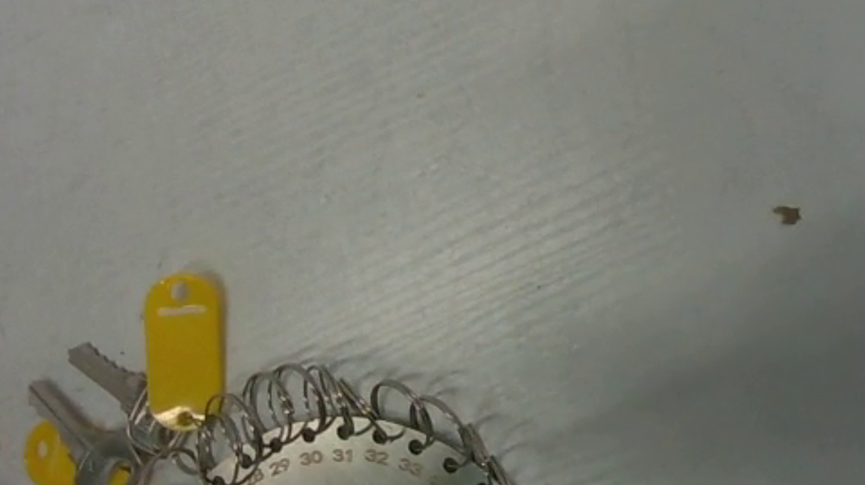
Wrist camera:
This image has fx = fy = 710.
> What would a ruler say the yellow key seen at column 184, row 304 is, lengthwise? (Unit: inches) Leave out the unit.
2
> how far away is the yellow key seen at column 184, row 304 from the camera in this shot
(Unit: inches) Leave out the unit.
8
